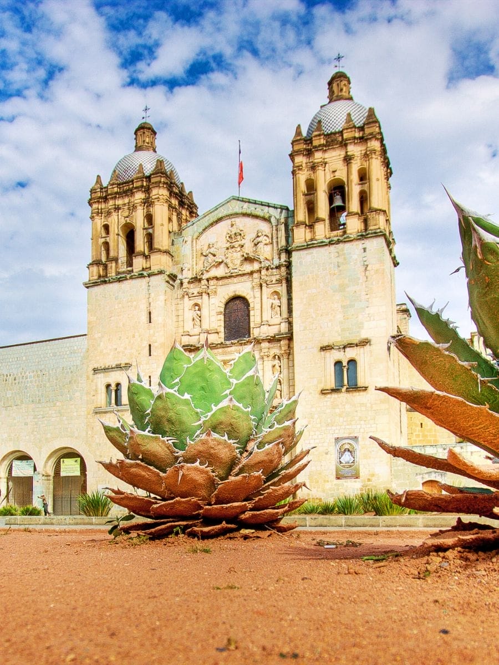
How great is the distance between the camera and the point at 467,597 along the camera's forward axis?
2.75 m

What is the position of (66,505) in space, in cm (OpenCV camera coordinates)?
(-677, 640, 2505)

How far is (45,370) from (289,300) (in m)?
9.64

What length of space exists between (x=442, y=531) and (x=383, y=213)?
18.2m

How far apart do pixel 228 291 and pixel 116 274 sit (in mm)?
4347

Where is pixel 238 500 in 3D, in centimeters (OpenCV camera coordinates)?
(-8, 131, 530)

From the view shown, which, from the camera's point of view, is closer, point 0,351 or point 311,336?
point 311,336

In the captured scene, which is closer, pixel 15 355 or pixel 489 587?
pixel 489 587

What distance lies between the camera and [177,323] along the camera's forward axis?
24.5 m

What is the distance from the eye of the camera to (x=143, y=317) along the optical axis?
940 inches

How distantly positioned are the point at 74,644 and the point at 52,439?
76.9ft

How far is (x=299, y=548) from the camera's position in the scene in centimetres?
484

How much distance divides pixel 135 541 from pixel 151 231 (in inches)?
816

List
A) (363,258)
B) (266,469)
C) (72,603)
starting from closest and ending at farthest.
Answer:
(72,603), (266,469), (363,258)

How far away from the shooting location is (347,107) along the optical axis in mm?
23938

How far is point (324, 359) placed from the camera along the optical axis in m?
21.0

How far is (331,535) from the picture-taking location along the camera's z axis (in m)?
7.14

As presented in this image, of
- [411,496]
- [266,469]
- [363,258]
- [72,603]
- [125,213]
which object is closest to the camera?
[72,603]

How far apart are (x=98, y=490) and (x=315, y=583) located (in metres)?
20.4

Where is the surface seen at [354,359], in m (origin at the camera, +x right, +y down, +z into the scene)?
(3.18, 0.84, 20.62)

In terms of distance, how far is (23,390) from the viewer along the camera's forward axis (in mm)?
25594

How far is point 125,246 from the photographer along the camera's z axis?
1017 inches
